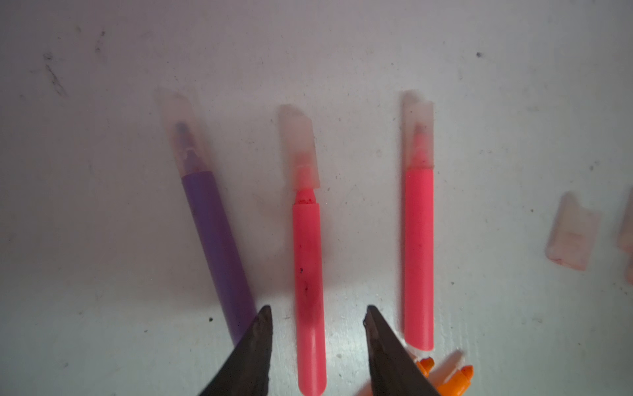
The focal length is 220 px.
* **forward gap from the fingertips along the gripper's axis to the purple pen seen at (214, 240) (millimetres):** 30
* **Hand cam up/down from the gripper axis for the purple pen seen at (214, 240):** up
* **left/right shift for the purple pen seen at (214, 240) (millimetres):** 52 to the left
